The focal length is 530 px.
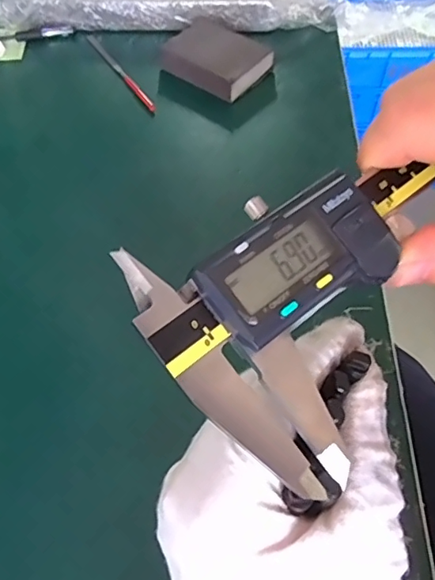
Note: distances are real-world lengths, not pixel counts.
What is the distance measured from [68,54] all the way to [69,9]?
45 mm

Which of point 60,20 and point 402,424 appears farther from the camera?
point 60,20

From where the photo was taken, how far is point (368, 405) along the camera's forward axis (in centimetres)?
17.1

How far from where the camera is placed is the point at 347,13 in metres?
1.214

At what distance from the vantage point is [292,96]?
0.522 m

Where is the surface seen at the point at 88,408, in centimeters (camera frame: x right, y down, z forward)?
(-18.2, 16.9, 75.5)

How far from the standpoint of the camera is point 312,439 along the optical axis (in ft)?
0.478

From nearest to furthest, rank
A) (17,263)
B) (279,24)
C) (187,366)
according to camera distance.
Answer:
(187,366), (279,24), (17,263)

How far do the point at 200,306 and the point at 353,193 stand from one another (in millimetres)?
58

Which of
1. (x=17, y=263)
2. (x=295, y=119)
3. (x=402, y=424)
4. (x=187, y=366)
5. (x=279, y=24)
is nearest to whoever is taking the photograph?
(x=187, y=366)

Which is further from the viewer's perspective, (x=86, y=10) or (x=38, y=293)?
(x=38, y=293)

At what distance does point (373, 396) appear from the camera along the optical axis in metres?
0.172

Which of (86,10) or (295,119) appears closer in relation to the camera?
(295,119)

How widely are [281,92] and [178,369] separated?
17.60 inches

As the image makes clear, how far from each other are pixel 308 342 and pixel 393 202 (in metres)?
0.053

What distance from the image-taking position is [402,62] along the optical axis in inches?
45.32

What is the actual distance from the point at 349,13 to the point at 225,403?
4.235 ft

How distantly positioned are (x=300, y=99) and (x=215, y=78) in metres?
0.085

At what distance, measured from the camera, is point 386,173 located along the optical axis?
0.175 m

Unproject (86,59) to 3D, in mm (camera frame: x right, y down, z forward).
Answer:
(-148, -261, 605)

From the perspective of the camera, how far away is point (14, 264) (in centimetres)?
74.8

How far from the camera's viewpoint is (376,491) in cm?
15.5

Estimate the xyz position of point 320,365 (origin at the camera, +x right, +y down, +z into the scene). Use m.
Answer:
(0.033, 0.024, 0.169)
